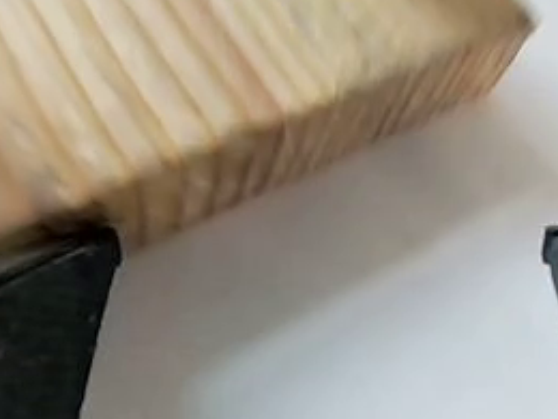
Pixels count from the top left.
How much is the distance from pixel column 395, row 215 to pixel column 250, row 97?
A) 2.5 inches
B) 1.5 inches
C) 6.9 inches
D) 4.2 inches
B)

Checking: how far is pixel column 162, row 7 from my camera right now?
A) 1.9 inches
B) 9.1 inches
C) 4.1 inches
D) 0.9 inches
C)

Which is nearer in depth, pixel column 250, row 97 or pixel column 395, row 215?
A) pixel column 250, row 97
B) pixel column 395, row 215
A)

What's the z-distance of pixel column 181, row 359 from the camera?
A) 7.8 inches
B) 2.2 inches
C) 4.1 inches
C)

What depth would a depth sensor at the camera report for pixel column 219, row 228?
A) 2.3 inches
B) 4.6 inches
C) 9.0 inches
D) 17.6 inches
B)

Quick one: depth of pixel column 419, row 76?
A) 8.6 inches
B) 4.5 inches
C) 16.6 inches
B)

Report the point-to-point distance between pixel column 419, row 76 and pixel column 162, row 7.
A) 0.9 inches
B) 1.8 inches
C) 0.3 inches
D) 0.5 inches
B)

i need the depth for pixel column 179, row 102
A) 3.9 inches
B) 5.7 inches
A)

